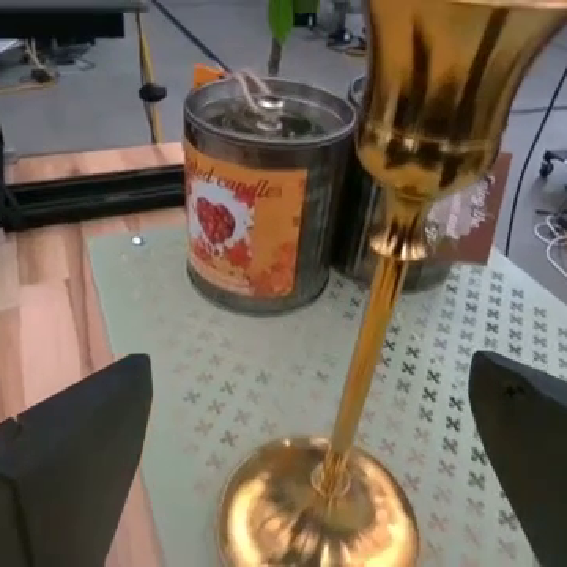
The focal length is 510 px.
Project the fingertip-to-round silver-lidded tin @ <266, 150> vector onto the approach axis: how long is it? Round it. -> approx. 11 cm
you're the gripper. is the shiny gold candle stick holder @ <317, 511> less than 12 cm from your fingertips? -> yes
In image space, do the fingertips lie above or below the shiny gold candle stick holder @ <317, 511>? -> above
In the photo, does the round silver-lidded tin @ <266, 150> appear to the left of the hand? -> yes
